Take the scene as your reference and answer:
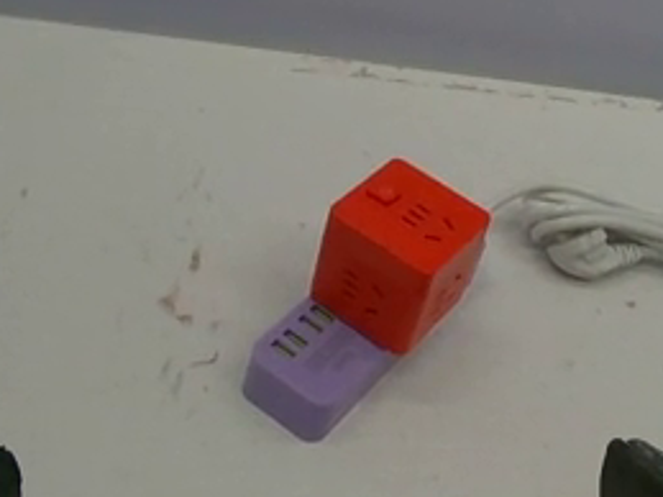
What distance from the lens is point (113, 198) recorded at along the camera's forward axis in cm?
56.3

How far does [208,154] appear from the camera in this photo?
60.2 centimetres

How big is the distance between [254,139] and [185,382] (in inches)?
7.43

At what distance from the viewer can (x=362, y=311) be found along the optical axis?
478 millimetres

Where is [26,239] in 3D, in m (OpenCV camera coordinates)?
(-0.160, -0.004, 0.530)

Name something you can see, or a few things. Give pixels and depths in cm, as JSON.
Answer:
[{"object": "red cube socket", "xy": [403, 254], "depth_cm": 44.8}]

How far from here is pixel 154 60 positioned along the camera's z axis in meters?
0.655

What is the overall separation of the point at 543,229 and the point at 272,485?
232 millimetres

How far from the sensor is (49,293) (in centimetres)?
50.7

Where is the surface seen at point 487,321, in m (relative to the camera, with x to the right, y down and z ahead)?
(0.087, 0.041, 0.552)

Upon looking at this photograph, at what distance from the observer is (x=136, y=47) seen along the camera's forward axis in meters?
0.660

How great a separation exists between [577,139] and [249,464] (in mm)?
352

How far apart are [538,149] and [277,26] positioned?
203 millimetres

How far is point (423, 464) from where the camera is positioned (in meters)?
0.479

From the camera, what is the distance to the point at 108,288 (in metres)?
0.517

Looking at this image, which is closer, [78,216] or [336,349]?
[336,349]

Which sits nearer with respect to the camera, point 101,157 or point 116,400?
point 116,400

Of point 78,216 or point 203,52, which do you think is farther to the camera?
point 203,52
